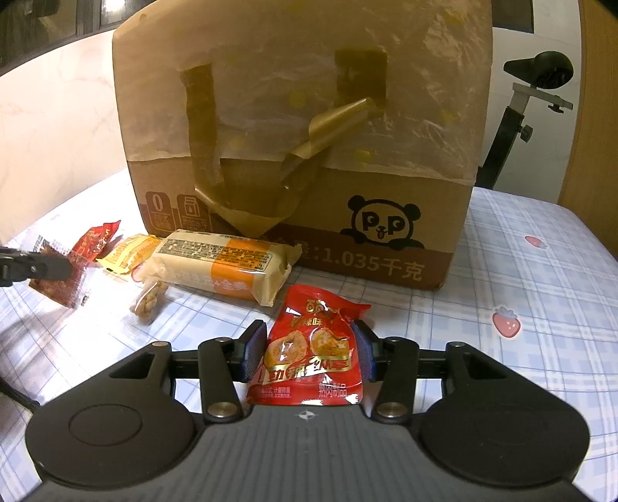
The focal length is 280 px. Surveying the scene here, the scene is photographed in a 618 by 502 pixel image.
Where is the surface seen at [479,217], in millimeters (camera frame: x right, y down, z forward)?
(214, -48, 311)

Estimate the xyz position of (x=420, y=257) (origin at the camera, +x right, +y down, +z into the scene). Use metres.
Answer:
(0.080, 0.001, 0.193)

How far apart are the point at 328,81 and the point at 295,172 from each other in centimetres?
6.1

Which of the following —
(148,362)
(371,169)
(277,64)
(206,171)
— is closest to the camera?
(148,362)

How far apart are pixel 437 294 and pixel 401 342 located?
13.2cm

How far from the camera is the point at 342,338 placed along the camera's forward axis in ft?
0.421

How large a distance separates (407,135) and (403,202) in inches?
1.72

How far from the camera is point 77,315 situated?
189 mm

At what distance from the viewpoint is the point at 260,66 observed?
142 mm

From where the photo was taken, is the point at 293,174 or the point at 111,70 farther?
the point at 111,70

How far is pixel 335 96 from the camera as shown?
5.71 inches

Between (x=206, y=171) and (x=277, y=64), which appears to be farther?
(x=206, y=171)

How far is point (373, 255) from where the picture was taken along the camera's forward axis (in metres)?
0.205

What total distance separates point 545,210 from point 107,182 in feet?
2.832

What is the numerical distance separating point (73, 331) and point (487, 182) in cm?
111.1

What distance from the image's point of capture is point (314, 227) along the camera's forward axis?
20.8 cm

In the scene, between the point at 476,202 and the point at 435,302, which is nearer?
the point at 435,302

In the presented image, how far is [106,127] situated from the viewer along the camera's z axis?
2.866 feet

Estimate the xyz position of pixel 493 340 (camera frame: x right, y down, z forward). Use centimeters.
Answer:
(12.8, 5.8, 16.2)

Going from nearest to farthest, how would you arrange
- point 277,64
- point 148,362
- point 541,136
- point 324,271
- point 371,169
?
point 148,362 < point 277,64 < point 371,169 < point 324,271 < point 541,136

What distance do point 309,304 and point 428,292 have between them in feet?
0.358

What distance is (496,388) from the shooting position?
0.183ft

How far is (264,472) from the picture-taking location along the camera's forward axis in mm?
39
